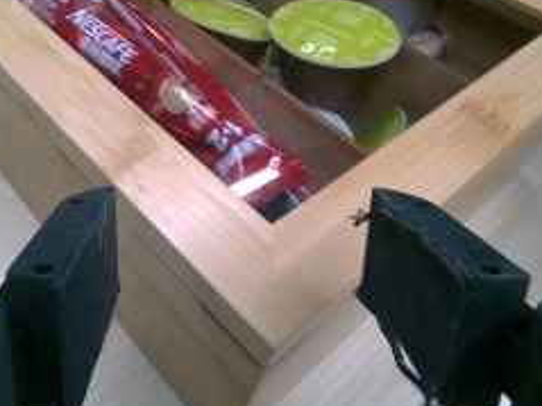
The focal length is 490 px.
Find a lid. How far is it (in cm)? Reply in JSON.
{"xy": [329, 30], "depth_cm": 19.8}
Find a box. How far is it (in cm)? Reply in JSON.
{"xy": [236, 311], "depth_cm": 10.9}
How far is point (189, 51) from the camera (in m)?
0.200
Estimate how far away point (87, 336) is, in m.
0.081
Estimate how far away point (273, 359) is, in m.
0.110
